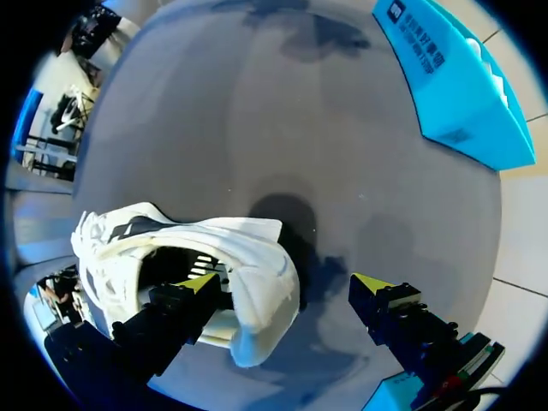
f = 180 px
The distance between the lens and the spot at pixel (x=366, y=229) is 18 cm.
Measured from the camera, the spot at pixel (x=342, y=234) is 18 cm away.
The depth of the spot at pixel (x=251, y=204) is 18 cm.
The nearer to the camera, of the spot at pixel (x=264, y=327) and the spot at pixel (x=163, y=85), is the spot at pixel (x=264, y=327).
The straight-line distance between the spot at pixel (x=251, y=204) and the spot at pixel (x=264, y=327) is 13 cm.
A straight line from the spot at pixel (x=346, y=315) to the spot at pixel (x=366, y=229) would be 10 cm long.
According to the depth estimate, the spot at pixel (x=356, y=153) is 18 cm from the camera.
